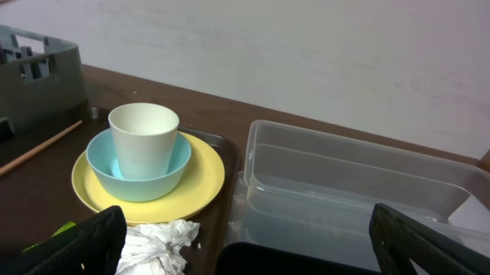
How much left-right adjustment before the fingers are lined up with the cup (mm)? Digits only. Count right as positive. -123
left/right distance from the fingertips to the light blue bowl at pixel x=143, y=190
I need it in mm. Digits only. Positive means right. -112
Along the gripper's pointing direction, how far is the fingertip plane from the yellow plate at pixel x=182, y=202 (mm)? Digits only. 162
would 70 millimeters of forward travel leave the gripper short of the light blue bowl Yes.
Depth to the cup, please. I need it in mm. Digits only. 305
The yellow plate sideways from the fingers: how far (mm)? Digits only. Use signs: + is right. -72
